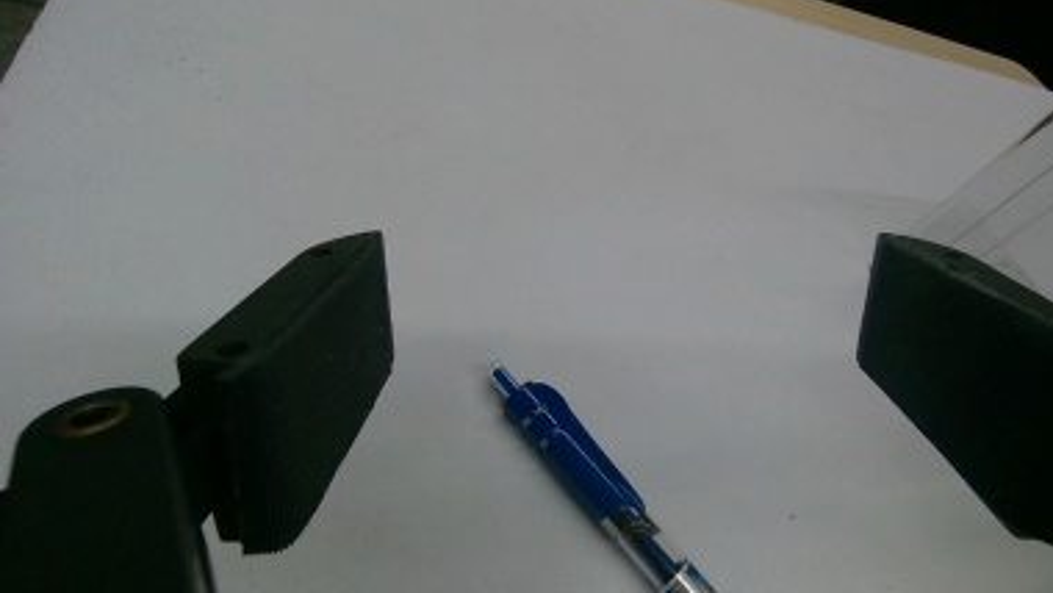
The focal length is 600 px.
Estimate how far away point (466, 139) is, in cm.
24.6
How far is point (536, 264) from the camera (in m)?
0.221
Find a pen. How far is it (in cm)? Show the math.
Position in the image: (588, 469)
Edges: (576, 503), (617, 469)
Apparent span = √((617 - 576)² + (503 - 469)²) = 53 px
Physical span ≈ 1.5 cm
Distance from the camera = focal length × physical span / apparent span = 600 × 1.5 / 53 = 17.0 cm
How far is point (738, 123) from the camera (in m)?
0.332
